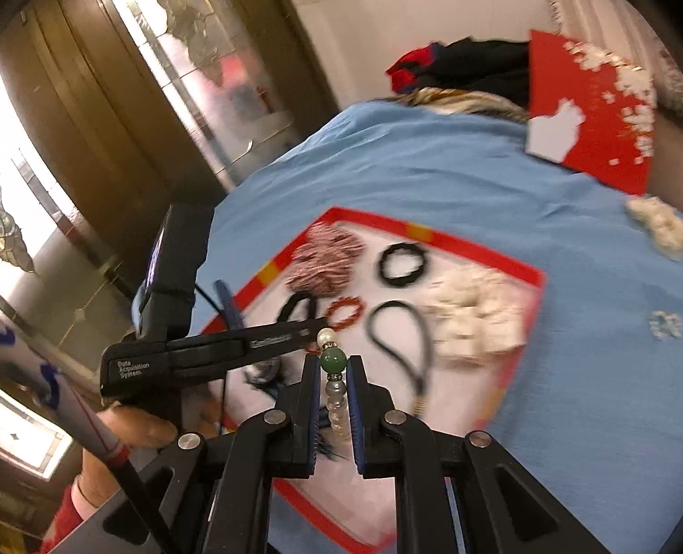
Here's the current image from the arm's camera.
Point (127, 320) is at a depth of 0.774 m.
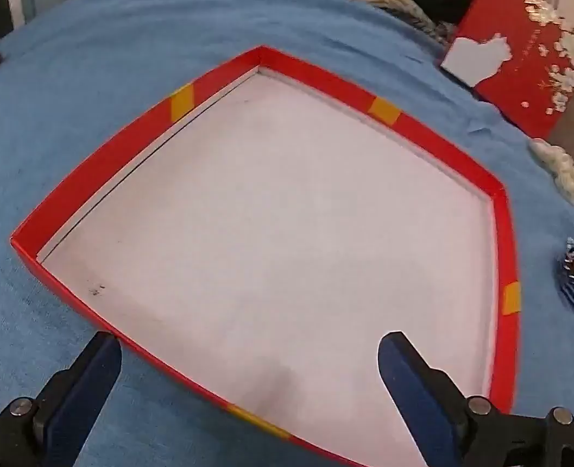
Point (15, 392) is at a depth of 0.132 m.
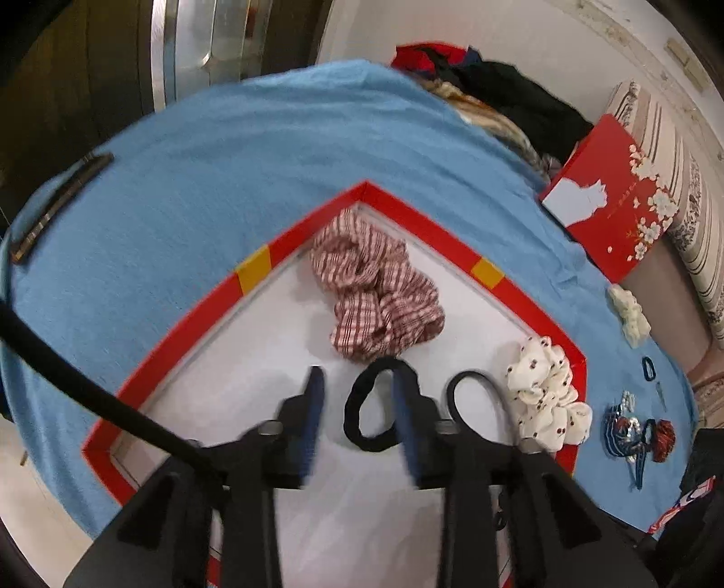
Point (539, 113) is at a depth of 0.420 m.
